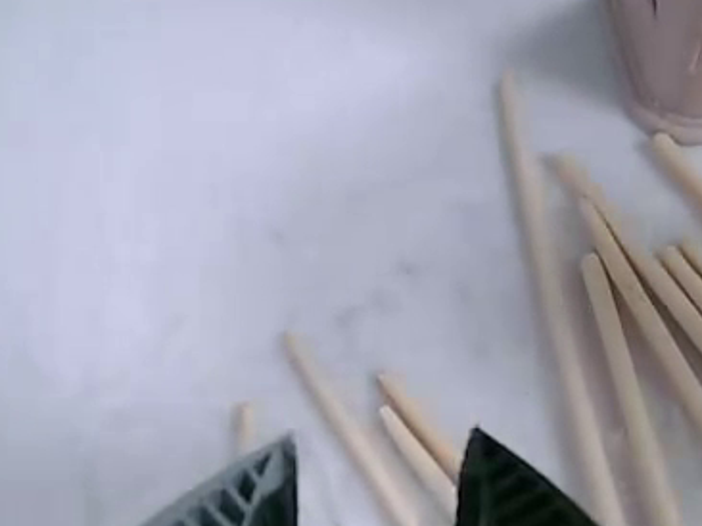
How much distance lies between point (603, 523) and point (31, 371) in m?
0.14

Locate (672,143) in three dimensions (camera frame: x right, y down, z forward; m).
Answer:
(0.079, -0.029, 0.219)

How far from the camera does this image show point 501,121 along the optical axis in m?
0.23

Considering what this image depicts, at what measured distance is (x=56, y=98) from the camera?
0.808 ft

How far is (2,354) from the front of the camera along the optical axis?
0.22 metres

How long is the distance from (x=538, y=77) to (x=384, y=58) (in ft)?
0.13

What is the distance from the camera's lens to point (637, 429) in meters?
0.19

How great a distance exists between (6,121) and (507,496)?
0.612 ft

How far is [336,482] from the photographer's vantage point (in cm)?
19.7

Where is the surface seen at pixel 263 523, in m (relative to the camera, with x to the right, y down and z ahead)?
(-0.012, 0.035, 0.114)

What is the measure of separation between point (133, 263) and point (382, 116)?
7.6cm

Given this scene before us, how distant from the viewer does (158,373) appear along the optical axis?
21.2cm

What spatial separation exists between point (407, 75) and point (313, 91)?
25mm

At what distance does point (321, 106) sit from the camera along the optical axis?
0.768ft

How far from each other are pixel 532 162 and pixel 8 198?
139 mm

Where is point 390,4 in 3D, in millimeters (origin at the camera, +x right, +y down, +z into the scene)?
(11, -71, 243)

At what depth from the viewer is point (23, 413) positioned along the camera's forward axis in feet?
0.69

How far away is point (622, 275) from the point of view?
20.6cm
